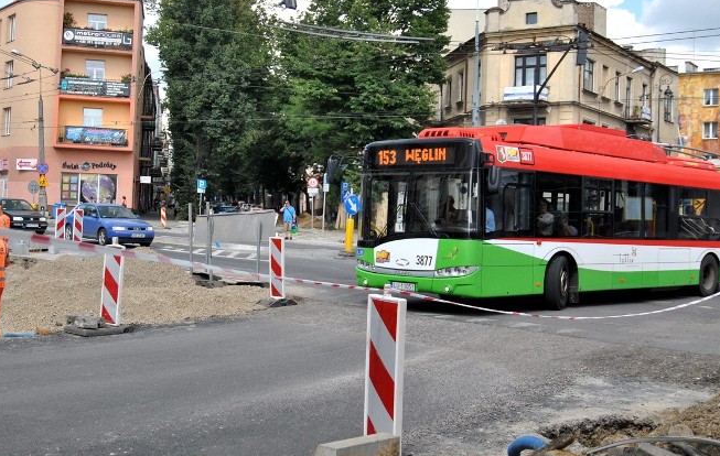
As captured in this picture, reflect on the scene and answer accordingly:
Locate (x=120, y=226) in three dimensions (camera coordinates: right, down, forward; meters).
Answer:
(-8.40, -0.06, 29.90)

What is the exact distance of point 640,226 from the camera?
1723 cm

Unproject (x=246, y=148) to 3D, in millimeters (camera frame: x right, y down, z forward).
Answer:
(-8286, -5836, 62033)

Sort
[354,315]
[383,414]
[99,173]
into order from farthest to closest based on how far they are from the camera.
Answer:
1. [99,173]
2. [354,315]
3. [383,414]

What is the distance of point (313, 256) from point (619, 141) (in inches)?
567

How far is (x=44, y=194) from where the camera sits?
43.8 metres

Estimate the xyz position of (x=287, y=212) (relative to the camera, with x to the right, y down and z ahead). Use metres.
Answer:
(-3.58, -0.79, 41.81)

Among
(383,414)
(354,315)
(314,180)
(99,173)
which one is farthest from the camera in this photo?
(99,173)

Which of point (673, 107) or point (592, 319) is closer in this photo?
point (592, 319)

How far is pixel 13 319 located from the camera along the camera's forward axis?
14.3 metres

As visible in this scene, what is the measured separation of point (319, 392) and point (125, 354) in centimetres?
311

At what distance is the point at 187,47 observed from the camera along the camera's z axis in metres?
57.7

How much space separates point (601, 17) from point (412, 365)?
46.0 meters

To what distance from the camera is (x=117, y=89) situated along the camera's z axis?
55768mm

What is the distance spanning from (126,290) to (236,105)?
139ft

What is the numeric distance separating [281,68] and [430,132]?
42.7 meters

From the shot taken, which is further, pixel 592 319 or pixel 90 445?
pixel 592 319

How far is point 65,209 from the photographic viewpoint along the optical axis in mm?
29310

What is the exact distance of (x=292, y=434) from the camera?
252 inches

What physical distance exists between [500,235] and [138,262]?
953cm

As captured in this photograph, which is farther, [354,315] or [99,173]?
[99,173]

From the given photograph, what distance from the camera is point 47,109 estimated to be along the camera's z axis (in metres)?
55.3

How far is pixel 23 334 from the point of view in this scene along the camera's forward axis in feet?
38.5
